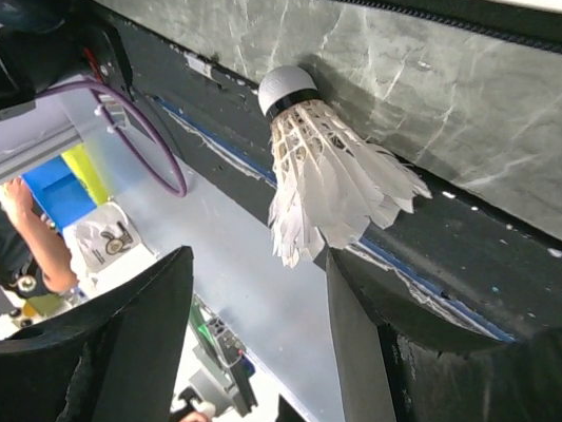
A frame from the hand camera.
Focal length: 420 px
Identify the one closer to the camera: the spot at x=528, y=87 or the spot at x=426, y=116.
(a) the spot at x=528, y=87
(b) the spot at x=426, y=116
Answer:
(a) the spot at x=528, y=87
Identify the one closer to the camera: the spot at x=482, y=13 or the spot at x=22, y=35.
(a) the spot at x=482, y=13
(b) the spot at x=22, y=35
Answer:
(a) the spot at x=482, y=13
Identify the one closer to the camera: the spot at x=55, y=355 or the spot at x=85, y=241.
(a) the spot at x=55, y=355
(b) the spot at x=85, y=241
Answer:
(a) the spot at x=55, y=355
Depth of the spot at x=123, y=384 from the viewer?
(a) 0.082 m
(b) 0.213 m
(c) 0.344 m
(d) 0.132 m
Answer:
(a) 0.082 m
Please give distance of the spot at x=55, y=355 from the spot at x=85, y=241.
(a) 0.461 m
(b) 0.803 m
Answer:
(b) 0.803 m
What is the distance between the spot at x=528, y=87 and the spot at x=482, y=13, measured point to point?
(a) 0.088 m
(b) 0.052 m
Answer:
(b) 0.052 m
